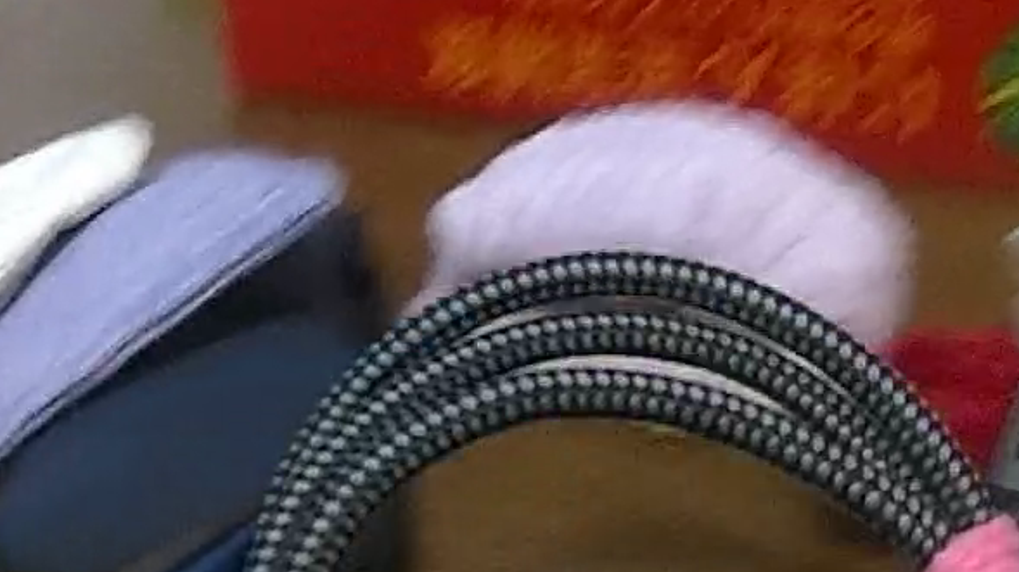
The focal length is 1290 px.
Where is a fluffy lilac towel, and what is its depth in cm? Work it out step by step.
Pixel: (704, 182)
Opposite edges: (460, 186), (910, 241)
Span in the image = sqrt((910 - 460)**2 + (241 - 186)**2) = 453 px
True span ~ 9.3 cm
Distance from the camera = focal length * true span / span in the image = 1290 * 9.3 / 453 = 26.5 cm
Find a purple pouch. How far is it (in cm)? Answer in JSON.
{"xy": [147, 261], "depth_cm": 23.1}
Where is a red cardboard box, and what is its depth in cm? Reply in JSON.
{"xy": [954, 4], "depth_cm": 34.2}
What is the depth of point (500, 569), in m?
0.221
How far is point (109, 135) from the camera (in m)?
0.293
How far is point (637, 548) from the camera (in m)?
0.227
